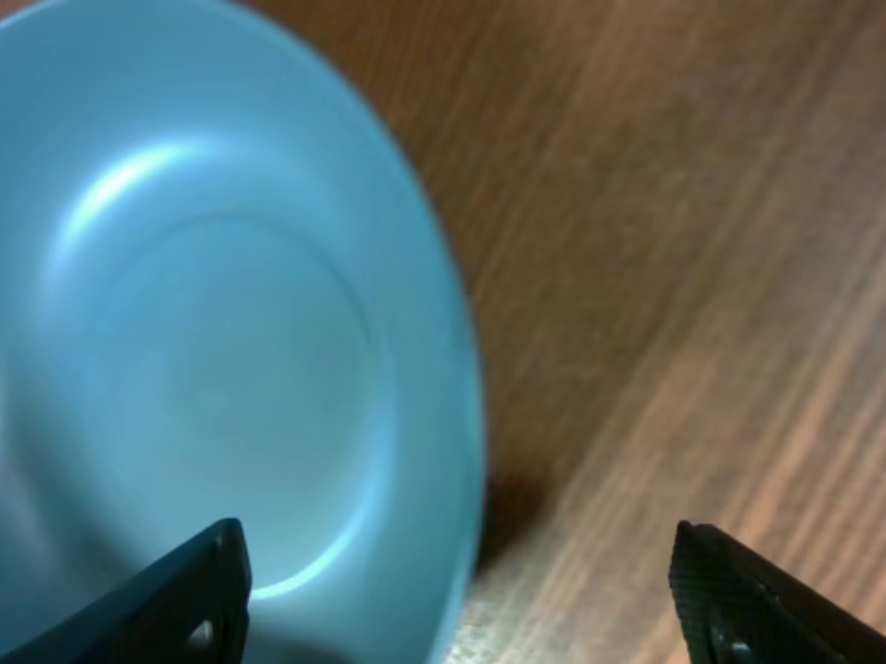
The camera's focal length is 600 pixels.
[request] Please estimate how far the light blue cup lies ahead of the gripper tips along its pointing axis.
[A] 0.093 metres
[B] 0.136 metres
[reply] A
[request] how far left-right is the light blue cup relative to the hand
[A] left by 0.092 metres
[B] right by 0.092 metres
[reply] A
